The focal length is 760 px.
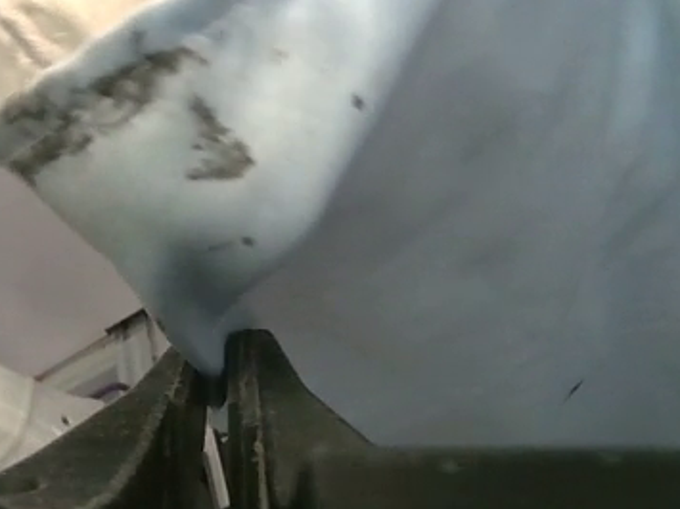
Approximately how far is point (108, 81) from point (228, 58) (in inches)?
0.76

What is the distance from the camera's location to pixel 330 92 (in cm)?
12.1

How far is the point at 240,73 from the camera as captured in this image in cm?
11.9

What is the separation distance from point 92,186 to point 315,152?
0.036 m

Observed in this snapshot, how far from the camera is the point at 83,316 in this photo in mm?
807

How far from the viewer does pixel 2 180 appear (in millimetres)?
695

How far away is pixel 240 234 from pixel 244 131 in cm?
1.6

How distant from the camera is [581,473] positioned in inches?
1.54

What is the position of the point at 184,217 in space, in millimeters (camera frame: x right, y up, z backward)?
(-24, 6, -117)

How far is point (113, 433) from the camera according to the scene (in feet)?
0.308

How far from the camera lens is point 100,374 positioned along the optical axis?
0.792 metres

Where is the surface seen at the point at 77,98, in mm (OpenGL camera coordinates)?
(-42, 25, -116)

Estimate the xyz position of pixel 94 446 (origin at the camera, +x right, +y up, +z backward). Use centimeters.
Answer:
(-3.0, -2.3, -8.8)

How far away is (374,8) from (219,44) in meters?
0.026

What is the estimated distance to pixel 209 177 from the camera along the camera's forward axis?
4.62 inches

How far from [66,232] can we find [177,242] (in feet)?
2.220

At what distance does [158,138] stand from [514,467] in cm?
9.1

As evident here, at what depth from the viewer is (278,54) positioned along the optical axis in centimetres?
12.0
